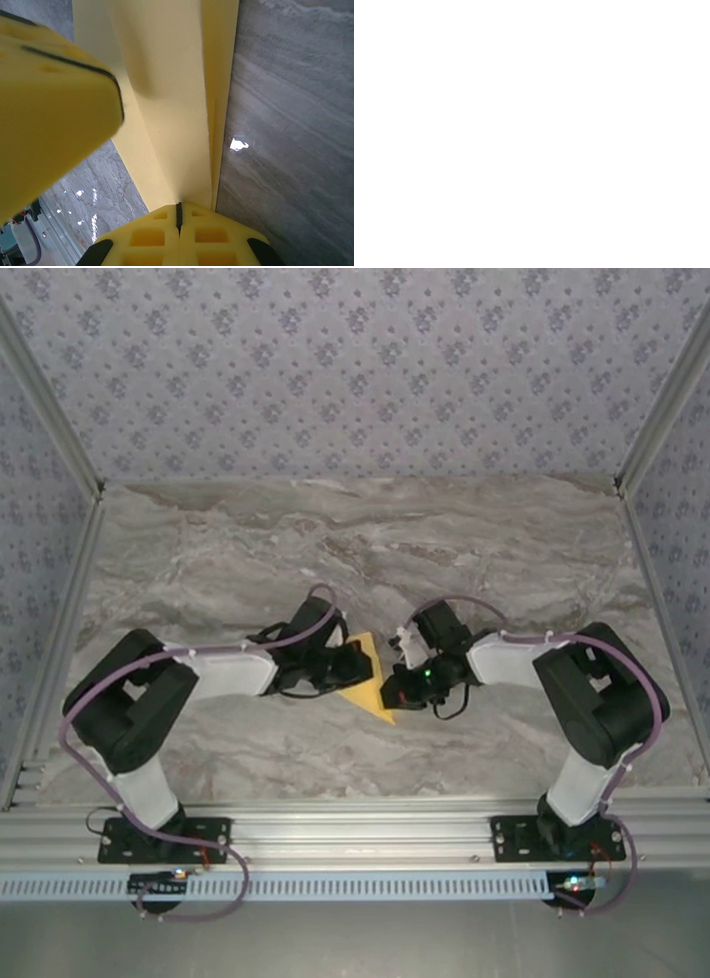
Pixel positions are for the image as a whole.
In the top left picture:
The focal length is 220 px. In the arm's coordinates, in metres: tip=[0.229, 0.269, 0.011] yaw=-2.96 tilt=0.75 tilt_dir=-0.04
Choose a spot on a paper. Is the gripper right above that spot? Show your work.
Paper: pixel (177, 99)
Where the gripper would land: (184, 212)
Gap right in the picture: about -0.002 m
Gap up in the picture: about 0.049 m
Picture right, in the arm's axes = (cos(yaw), sin(yaw)) = (cos(-2.96), sin(-2.96)) = (-0.984, -0.181)
Picture up, in the arm's axes = (-sin(yaw), cos(yaw)) = (0.181, -0.984)
Move = gap right * picture right + gap up * picture up = -0.002 * (-0.984, -0.181) + 0.049 * (0.181, -0.984) = (0.011, -0.048) m
Target = tip + move = (0.229, 0.269) + (0.011, -0.048) = (0.240, 0.221) m
Length of the move = sqrt(0.011^2 + (-0.048)^2) = 0.049 m
Lined up (within 0.02 m)? 0.049 >= 0.02, so no
